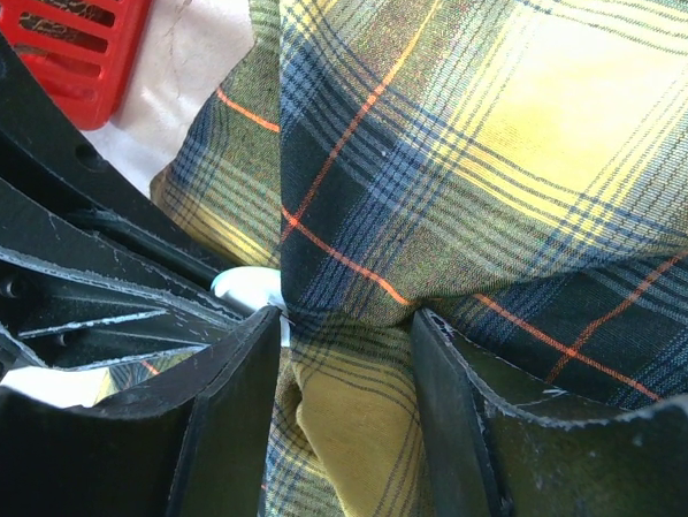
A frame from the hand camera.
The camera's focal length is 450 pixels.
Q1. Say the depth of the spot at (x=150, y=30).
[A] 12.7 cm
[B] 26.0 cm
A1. [B]

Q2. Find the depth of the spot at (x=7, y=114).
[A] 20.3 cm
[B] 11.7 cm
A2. [B]

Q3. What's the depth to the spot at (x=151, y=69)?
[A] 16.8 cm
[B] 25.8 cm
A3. [B]

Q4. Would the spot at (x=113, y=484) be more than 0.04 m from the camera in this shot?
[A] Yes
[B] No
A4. [A]

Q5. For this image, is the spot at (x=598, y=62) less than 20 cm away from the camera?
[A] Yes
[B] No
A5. [A]

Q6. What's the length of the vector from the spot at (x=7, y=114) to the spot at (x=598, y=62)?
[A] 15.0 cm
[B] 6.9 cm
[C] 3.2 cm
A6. [A]

